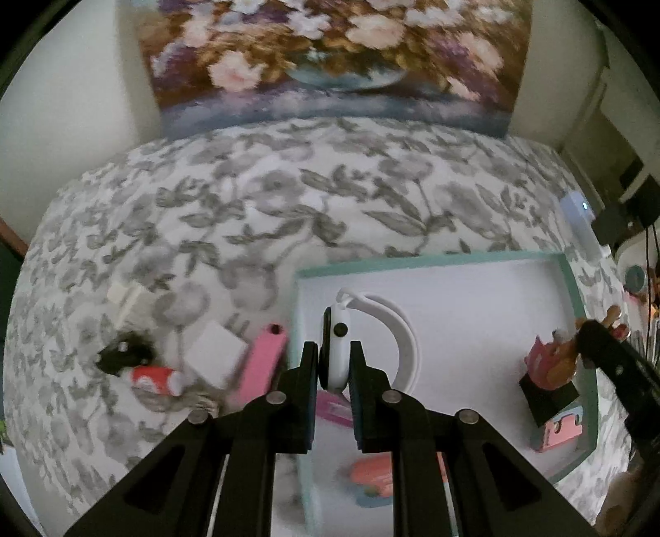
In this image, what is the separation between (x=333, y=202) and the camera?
24.9 centimetres

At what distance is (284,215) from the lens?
9.62 inches

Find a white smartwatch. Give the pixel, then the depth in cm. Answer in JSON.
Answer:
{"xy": [336, 351], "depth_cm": 9.7}

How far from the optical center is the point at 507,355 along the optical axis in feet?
0.587

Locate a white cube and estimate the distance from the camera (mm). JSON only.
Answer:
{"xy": [215, 359], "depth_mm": 167}

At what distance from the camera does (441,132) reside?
1.004 ft

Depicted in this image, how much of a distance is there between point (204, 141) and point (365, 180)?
0.263 meters

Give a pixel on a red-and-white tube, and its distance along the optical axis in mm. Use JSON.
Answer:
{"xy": [155, 378], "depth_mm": 162}

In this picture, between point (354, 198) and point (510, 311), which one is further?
point (354, 198)

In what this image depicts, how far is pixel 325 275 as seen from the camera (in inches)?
7.74

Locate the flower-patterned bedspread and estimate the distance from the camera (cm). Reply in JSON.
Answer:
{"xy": [264, 207], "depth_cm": 25.0}

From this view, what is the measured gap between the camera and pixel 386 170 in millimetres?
268

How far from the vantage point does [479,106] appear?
0.891 ft

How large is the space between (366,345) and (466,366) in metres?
0.088

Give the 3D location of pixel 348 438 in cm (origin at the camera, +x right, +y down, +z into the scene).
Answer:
(1.4, 11.5, 16.3)

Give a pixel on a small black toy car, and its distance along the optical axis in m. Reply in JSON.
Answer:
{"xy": [124, 355], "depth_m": 0.165}

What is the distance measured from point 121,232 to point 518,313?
480 mm

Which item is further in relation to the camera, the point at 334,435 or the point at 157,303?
the point at 157,303

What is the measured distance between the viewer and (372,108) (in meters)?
0.307

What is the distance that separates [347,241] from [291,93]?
0.831 ft

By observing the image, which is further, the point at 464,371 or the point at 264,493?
the point at 464,371

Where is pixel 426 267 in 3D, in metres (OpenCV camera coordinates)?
(0.081, -0.013, 0.200)
